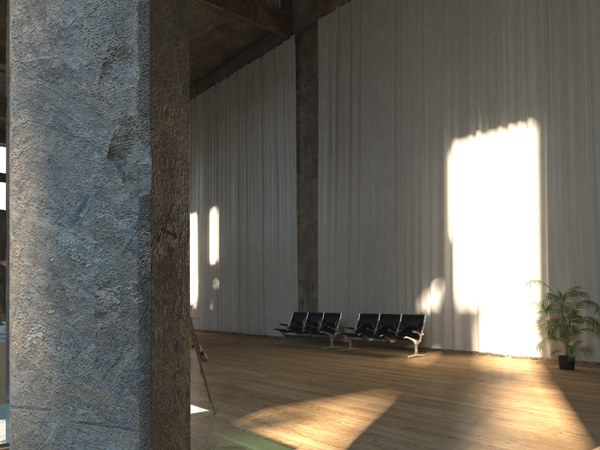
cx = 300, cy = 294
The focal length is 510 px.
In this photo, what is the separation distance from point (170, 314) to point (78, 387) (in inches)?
10.3

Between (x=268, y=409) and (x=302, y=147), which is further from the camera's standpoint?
(x=302, y=147)

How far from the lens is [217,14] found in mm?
14784

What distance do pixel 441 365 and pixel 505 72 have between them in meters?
5.77

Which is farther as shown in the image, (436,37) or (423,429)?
(436,37)

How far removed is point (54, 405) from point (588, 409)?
17.9 ft

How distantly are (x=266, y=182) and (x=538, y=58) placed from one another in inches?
328

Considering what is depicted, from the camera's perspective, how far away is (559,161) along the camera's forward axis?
9025mm

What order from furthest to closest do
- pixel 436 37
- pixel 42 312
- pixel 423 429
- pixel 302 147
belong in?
pixel 302 147 > pixel 436 37 > pixel 423 429 > pixel 42 312

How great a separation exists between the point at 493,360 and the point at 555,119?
4422 millimetres

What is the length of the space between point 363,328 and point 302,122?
6620 mm

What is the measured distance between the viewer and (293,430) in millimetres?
4429

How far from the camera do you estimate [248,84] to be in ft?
53.7

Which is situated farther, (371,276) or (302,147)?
(302,147)

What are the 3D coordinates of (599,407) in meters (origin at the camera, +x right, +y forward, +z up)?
(3.08, 5.31, -1.16)

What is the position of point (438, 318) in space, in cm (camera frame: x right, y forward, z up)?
(294, 1093, -51)

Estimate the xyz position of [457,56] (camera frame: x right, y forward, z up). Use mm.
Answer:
(3245, 10582, 4893)

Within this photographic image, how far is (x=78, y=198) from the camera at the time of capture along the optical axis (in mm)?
1122

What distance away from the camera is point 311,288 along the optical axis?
46.9 feet

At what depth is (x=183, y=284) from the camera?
136cm

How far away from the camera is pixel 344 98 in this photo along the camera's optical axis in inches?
517

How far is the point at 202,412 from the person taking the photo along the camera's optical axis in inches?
105

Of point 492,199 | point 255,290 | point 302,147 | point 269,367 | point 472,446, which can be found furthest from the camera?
point 255,290
